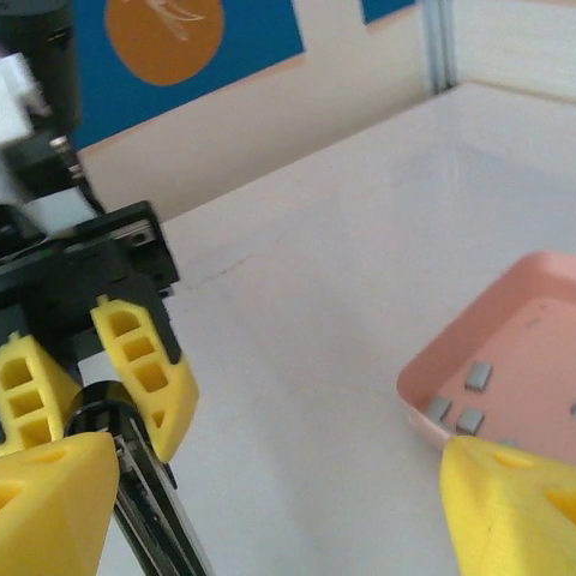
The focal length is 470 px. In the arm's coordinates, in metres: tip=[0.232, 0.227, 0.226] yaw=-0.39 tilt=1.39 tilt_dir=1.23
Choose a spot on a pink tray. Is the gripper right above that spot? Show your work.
Pink tray: pixel (564, 327)
Going straight down, the gripper lands: below the image
Gap right in the image ≈ 0.164 m
Gap up in the image ≈ 0.210 m
Image right, in the arm's axes = (cos(yaw), sin(yaw)) = (cos(-0.39), sin(-0.39)) = (0.925, -0.380)
Image up, in the arm's axes = (-sin(yaw), cos(yaw)) = (0.380, 0.925)
Move = gap right × image right + gap up × image up = 0.164 × (0.925, -0.380) + 0.210 × (0.380, 0.925) = (0.231, 0.132) m
New position = tip + move = (0.232, 0.227) + (0.231, 0.132) = (0.463, 0.359) m
Distance to move = √(0.231² + 0.132²) = 0.266 m
Lined up (within 0.02 m)? 0.266 ≥ 0.02, so no
